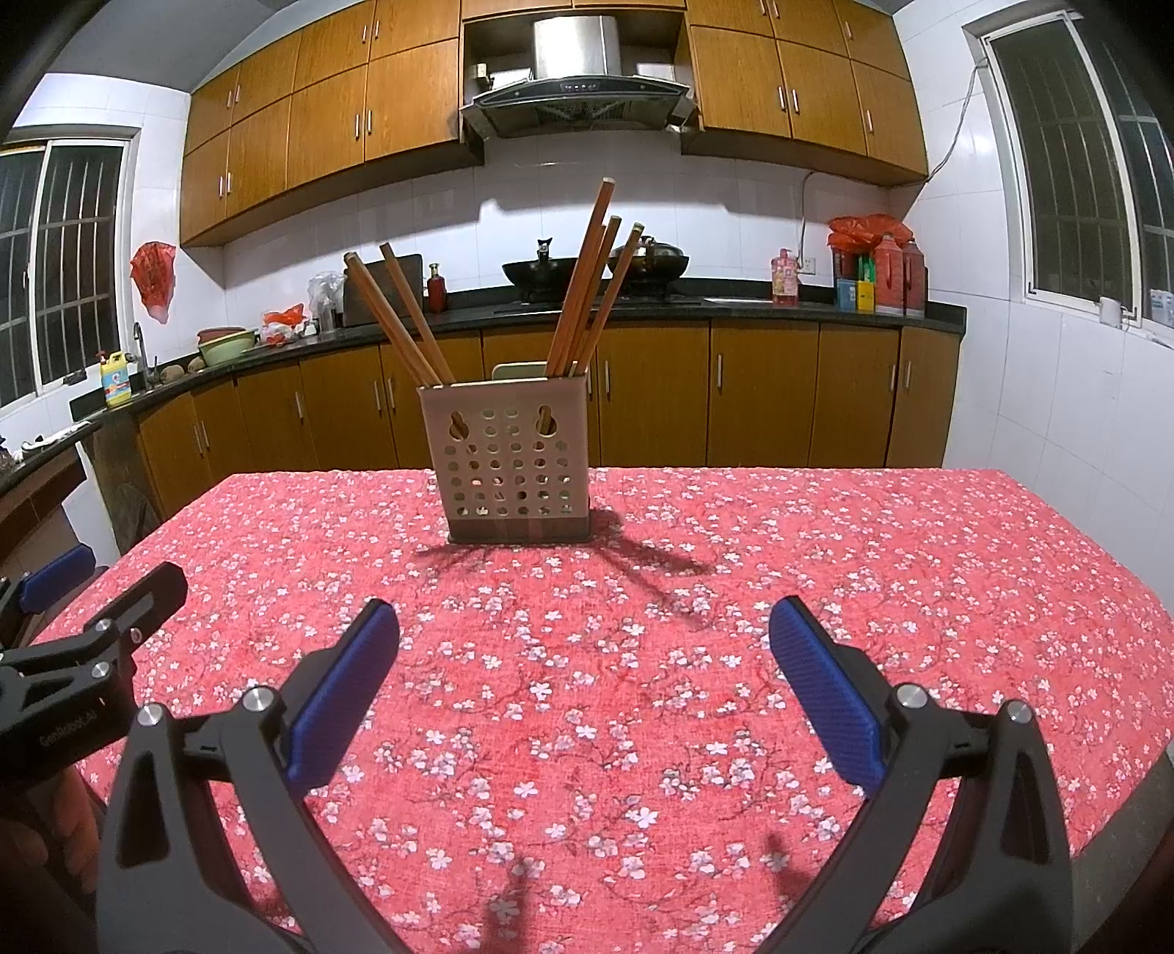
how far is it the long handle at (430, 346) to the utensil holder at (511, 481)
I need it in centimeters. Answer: around 12.7 cm
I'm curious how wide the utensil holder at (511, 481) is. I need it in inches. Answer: around 5.0 in
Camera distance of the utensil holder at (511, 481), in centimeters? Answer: around 36.6 cm
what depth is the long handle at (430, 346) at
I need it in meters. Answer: around 0.308 m
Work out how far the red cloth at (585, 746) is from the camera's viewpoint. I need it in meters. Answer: around 0.202 m
